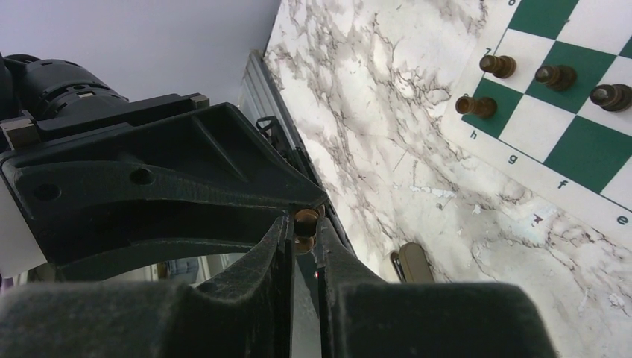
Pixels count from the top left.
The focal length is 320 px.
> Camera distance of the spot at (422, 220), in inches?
Around 12.6 inches
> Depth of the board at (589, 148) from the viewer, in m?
Around 0.201 metres
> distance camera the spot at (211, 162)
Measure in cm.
Around 15.8 centimetres
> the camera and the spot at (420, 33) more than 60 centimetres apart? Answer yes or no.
No
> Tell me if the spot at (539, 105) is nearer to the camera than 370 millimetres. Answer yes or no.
Yes
